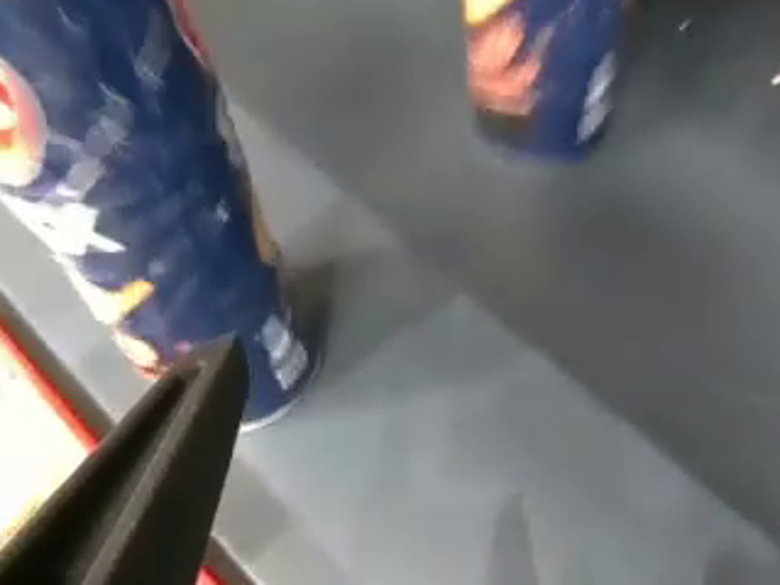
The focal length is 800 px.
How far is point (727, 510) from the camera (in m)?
0.30
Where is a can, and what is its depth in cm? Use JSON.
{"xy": [30, 42], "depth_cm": 14.9}
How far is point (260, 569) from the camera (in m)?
0.28
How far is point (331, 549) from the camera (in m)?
0.29
